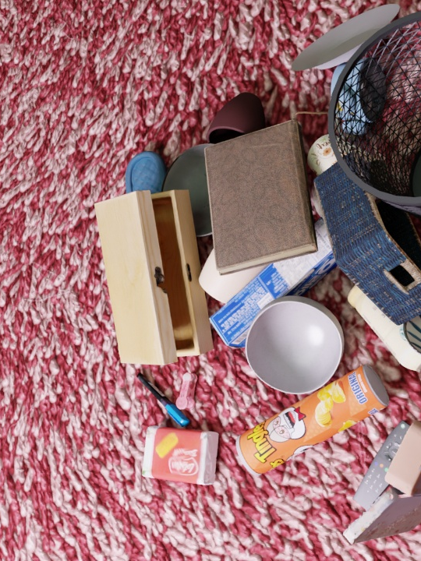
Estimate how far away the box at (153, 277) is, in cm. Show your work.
Edges: (138, 191), (168, 364)
Physical size across the view ≈ 26.1 cm
Apparent size = sqrt((168 - 138)^2 + (364 - 191)^2) = 176 px
Focal length ≈ 720 px
Distance from the camera = focal length * physical size / apparent size = 720 * 26.1 / 176 = 106.8 cm
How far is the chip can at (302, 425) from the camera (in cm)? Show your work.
Edges: (239, 461), (382, 382)
Physical size across the view ≈ 22.1 cm
Apparent size = sqrt((382 - 239)^2 + (461 - 382)^2) = 163 px
Distance from the camera = focal length * physical size / apparent size = 720 * 22.1 / 163 = 97.6 cm
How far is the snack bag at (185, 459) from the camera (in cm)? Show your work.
Edges: (144, 451), (216, 458)
Physical size across the view ≈ 10.8 cm
Apparent size = sqrt((216 - 144)^2 + (458 - 451)^2) = 72 px
Distance from the camera = focal length * physical size / apparent size = 720 * 10.8 / 72 = 108.0 cm
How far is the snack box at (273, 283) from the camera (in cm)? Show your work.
Edges: (219, 336), (329, 238)
Physical size across the view ≈ 21.3 cm
Apparent size = sqrt((329 - 219)^2 + (336 - 238)^2) = 147 px
Distance from the camera = focal length * physical size / apparent size = 720 * 21.3 / 147 = 104.3 cm
